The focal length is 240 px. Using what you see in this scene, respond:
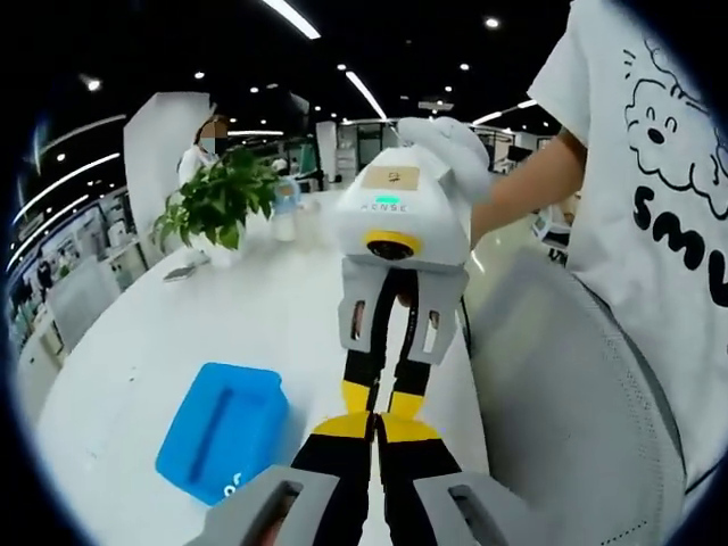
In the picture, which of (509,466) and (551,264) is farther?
(551,264)

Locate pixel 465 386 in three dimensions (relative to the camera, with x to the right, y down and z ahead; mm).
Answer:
(113, 117, 277)

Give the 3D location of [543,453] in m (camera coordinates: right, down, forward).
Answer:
(0.164, 0.157, 0.155)

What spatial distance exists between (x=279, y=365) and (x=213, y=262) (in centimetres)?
52.9

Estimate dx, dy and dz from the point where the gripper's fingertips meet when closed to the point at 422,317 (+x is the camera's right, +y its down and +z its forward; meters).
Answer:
(0.025, -0.044, 0.034)

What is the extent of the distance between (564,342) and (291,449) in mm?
317

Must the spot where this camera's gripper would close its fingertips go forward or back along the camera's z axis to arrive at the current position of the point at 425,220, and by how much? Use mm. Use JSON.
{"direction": "back", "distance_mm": 23}

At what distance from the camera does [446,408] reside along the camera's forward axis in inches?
9.96

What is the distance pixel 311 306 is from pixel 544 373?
38.7 cm

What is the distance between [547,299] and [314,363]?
0.32 m

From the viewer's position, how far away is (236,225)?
1.741 feet

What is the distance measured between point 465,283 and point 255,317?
1.295 ft

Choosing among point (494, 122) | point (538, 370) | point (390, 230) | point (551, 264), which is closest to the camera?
point (390, 230)

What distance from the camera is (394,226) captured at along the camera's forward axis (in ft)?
0.32

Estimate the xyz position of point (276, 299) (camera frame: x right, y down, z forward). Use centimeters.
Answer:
(-20.5, 1.1, 45.9)

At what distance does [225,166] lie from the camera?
0.49 meters

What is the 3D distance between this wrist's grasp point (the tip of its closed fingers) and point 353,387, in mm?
44

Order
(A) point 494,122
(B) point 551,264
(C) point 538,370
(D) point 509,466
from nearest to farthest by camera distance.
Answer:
1. (D) point 509,466
2. (C) point 538,370
3. (B) point 551,264
4. (A) point 494,122

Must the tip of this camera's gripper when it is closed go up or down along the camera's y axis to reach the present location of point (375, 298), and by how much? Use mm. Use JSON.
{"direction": "up", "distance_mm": 56}

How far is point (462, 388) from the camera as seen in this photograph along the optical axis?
0.27 m

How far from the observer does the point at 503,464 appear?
0.606 ft

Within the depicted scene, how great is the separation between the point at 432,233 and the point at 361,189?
3.7 centimetres

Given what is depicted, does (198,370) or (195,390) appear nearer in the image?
(195,390)

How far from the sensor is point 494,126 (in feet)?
13.33

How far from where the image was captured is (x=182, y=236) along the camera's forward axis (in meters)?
0.49

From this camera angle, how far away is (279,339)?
36.3 cm

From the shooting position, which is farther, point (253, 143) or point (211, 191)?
point (253, 143)
